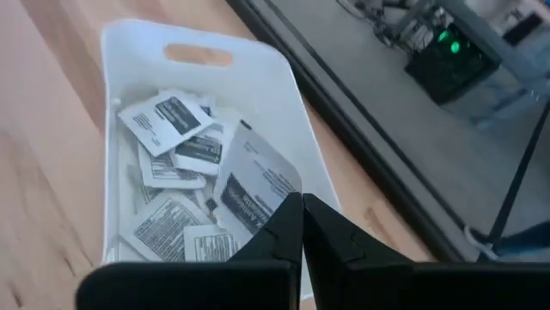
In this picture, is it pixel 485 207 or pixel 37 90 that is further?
pixel 485 207

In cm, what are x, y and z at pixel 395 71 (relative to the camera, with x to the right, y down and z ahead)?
(99.6, -70.4, 235.8)

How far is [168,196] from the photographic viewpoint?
0.695 feet

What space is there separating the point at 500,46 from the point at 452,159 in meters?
0.896

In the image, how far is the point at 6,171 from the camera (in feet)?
0.631

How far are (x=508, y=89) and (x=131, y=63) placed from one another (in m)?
3.163

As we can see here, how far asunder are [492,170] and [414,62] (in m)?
1.094

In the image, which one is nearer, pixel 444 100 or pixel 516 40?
pixel 516 40

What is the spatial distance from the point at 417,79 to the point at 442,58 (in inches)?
10.00

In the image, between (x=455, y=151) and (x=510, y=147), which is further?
(x=510, y=147)

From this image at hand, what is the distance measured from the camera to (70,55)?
25.7 centimetres

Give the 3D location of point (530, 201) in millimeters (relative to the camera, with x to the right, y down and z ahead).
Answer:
(1954, 360, 2145)

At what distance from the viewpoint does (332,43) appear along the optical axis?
2175 millimetres

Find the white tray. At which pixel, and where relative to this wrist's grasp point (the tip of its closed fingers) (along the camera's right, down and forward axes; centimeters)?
(284, 70), offset (-0.5, -9.2, 13.4)

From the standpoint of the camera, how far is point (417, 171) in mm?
1792

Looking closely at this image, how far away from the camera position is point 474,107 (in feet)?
8.599

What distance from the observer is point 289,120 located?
9.43 inches

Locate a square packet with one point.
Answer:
(253,186)

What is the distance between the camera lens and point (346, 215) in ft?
0.953
